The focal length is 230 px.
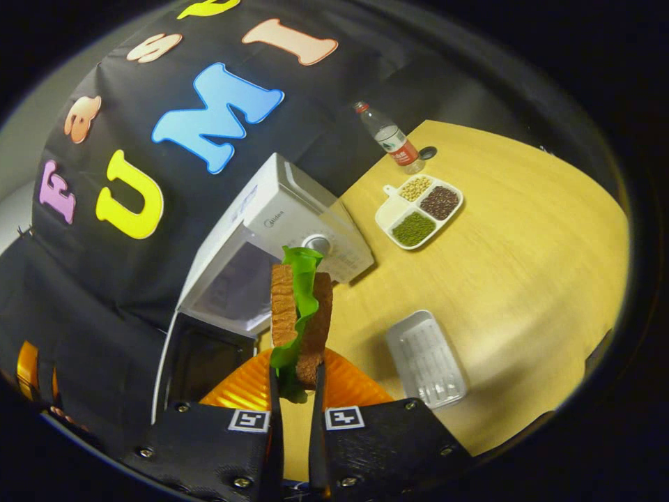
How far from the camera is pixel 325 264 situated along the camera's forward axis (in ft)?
1.269

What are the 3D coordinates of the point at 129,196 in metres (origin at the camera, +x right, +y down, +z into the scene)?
(-0.646, -0.211, 0.466)

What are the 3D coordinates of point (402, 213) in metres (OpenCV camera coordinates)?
(0.134, -0.081, 0.414)

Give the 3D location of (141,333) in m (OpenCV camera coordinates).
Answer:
(-0.813, 0.414, 0.621)

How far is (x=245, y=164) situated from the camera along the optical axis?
541 millimetres

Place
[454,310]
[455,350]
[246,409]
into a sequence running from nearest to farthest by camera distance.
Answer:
[246,409], [455,350], [454,310]

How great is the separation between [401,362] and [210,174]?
67.0 cm

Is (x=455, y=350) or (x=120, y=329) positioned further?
(x=120, y=329)

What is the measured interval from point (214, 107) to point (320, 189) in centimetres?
40.7

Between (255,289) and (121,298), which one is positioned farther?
(121,298)

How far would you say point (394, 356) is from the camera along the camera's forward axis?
10.89 inches

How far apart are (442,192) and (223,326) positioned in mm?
587

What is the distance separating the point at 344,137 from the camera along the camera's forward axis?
546 millimetres

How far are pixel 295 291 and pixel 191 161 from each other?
2.014 feet

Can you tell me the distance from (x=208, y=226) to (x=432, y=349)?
68.2 cm

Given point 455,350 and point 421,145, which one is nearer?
point 455,350

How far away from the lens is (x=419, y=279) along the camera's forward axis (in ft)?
1.107

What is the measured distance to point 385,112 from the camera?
1.664ft

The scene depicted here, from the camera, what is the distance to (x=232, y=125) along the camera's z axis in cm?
46.4

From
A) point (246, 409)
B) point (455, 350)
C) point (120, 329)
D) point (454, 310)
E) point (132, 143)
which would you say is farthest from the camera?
point (120, 329)

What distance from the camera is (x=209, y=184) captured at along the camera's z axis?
0.544 meters

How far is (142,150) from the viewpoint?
0.407 metres

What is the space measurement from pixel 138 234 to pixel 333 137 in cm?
73.1
